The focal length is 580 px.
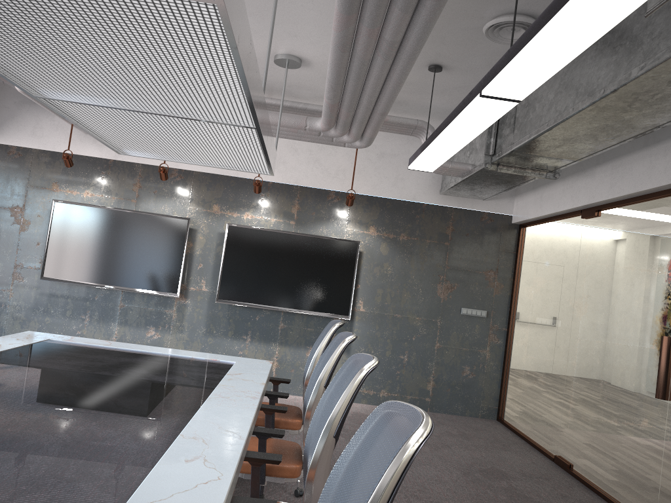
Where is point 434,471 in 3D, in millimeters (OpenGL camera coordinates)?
(815, -1806, -4773)

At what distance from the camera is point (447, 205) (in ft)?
23.7

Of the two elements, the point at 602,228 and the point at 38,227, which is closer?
the point at 602,228

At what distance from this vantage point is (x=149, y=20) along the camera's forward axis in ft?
7.08

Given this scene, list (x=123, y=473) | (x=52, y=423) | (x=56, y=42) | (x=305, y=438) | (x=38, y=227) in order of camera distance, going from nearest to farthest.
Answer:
(x=123, y=473) → (x=52, y=423) → (x=56, y=42) → (x=305, y=438) → (x=38, y=227)

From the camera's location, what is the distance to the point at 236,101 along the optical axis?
10.0 feet

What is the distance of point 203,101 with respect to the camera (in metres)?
3.14

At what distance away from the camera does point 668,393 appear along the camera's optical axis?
4.03m

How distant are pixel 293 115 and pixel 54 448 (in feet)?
12.9

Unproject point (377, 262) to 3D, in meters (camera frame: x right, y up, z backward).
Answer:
(0.51, -0.14, -7.14)

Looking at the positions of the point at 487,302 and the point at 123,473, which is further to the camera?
the point at 487,302

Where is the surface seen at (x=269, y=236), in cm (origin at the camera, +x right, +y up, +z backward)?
(-79, 18, -696)

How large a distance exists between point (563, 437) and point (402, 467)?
16.0 ft

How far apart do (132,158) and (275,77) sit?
2.35m

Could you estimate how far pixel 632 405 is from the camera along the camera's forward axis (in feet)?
14.5

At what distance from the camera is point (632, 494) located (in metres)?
4.29

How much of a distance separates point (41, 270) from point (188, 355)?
3.46m

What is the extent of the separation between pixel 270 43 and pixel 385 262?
4.01 m

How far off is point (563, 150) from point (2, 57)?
3.78 metres

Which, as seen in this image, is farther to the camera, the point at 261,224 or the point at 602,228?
the point at 261,224

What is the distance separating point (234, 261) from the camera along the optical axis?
6923 millimetres

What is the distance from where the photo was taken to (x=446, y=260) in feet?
23.6

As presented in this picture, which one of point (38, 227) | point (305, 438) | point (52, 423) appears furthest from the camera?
point (38, 227)
